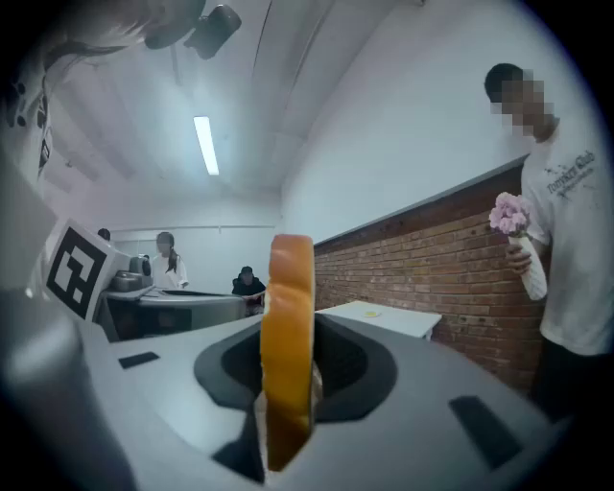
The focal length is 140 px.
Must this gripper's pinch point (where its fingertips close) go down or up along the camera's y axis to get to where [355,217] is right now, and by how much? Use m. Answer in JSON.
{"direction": "up", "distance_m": 0.293}

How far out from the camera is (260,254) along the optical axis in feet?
9.889

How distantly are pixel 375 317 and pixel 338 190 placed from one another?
3.795 ft

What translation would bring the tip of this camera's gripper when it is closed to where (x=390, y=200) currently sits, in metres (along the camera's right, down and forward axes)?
(0.580, -0.345, 0.741)

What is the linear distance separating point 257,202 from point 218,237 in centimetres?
114.5

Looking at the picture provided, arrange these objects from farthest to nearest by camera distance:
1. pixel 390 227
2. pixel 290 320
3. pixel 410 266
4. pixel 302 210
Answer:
1. pixel 302 210
2. pixel 390 227
3. pixel 410 266
4. pixel 290 320

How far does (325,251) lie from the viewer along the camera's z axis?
6.337 ft

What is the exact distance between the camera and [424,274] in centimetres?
76.7

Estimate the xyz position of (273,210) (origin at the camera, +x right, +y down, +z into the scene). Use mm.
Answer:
(-681, -805, 3260)

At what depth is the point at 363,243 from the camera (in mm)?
1302

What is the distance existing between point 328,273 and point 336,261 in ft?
0.845

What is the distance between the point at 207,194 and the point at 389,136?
3.359 metres

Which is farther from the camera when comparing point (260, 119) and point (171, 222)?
point (171, 222)

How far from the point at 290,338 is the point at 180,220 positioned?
3575 millimetres

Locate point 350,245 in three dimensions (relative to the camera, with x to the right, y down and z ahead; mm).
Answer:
(490, -4, 1466)

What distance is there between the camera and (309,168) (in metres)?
1.900

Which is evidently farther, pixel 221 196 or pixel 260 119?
pixel 221 196

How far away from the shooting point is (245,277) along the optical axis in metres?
2.230

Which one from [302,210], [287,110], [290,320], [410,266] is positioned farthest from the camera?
[302,210]

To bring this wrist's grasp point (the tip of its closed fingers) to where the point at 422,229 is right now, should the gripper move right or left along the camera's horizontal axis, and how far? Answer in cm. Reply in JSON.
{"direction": "right", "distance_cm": 77.2}

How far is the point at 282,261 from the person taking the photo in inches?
3.55

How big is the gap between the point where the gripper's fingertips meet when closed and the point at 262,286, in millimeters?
2548

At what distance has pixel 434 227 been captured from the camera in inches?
27.83

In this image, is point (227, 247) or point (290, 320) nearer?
point (290, 320)

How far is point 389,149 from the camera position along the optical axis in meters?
0.779

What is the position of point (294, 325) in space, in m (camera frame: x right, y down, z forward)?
(-0.005, 0.046, 0.077)

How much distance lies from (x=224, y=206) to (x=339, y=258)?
264.0 cm
